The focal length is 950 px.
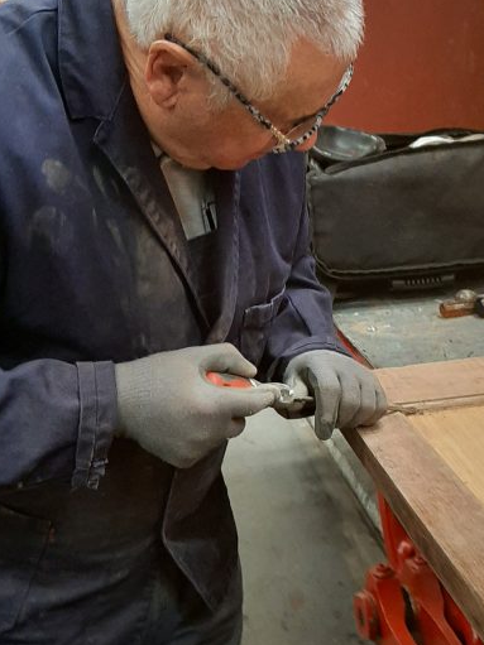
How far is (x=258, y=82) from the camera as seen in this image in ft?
3.24

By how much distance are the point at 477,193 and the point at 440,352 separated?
1.94 ft

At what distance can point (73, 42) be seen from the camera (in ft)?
3.51

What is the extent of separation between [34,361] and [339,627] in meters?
1.78

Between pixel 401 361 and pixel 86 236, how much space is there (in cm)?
111

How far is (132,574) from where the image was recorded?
124cm

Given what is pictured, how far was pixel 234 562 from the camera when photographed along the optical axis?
4.67ft

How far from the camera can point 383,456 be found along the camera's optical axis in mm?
1388

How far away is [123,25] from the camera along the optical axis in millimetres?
1091

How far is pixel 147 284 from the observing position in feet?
3.69

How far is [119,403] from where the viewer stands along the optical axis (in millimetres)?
1056

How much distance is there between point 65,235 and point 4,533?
14.8 inches

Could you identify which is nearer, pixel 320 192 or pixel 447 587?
pixel 447 587

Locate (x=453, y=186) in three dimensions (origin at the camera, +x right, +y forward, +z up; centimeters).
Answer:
(55, 246, 36)

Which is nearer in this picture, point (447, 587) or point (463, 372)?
point (447, 587)

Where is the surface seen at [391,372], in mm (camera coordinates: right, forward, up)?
(273, 1718, -93)

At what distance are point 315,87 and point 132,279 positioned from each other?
0.98 ft

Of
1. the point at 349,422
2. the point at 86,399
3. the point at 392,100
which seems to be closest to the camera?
the point at 86,399

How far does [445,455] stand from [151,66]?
73cm

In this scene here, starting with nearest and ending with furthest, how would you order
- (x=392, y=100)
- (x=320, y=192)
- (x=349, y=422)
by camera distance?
1. (x=349, y=422)
2. (x=320, y=192)
3. (x=392, y=100)

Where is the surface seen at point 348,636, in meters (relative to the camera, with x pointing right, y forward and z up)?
(0.29, 2.52, -0.86)

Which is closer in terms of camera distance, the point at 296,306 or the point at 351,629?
the point at 296,306

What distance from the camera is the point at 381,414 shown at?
59.2 inches
